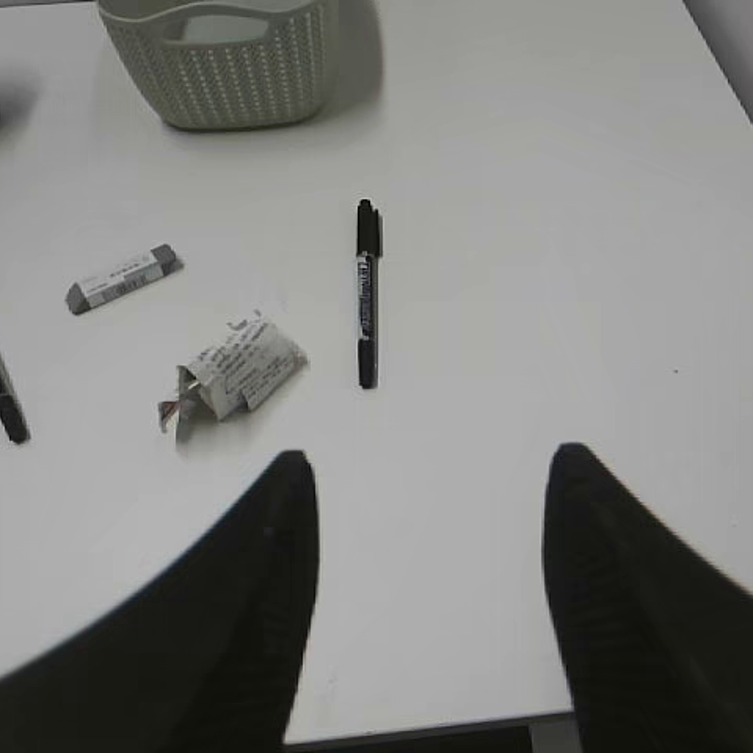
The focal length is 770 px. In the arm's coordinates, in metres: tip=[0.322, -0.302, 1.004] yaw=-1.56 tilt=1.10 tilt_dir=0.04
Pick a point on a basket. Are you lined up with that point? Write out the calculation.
Basket: at (220, 60)
Spot straight below the gripper: below the image
Offset right in the image ≈ -0.136 m
Offset up in the image ≈ 0.388 m
Image right, in the arm's axes = (cos(yaw), sin(yaw)) = (cos(-1.56), sin(-1.56)) = (0.011, -1.000)
Image up, in the arm's axes = (-sin(yaw), cos(yaw)) = (1.000, 0.011)
Move = offset right · image right + offset up · image up = -0.136 · (0.011, -1.000) + 0.388 · (1.000, 0.011) = (0.387, 0.140) m
Target = tip + move = (0.322, -0.302) + (0.387, 0.140) = (0.709, -0.162) m
Distance to move = √(0.387² + 0.140²) = 0.412 m
Lined up (within 0.02 m)? 0.412 ≥ 0.02, so no
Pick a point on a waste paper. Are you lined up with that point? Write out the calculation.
Waste paper: at (236, 371)
Spot straight below the gripper: below the image
Offset right in the image ≈ -0.102 m
Offset up in the image ≈ 0.171 m
Image right, in the arm's axes = (cos(yaw), sin(yaw)) = (cos(-1.56), sin(-1.56)) = (0.011, -1.000)
Image up, in the arm's axes = (-sin(yaw), cos(yaw)) = (1.000, 0.011)
Move = offset right · image right + offset up · image up = -0.102 · (0.011, -1.000) + 0.171 · (1.000, 0.011) = (0.170, 0.104) m
Target = tip + move = (0.322, -0.302) + (0.170, 0.104) = (0.492, -0.198) m
Distance to move = √(0.170² + 0.104²) = 0.199 m
Lined up (within 0.02 m)? 0.199 ≥ 0.02, so no
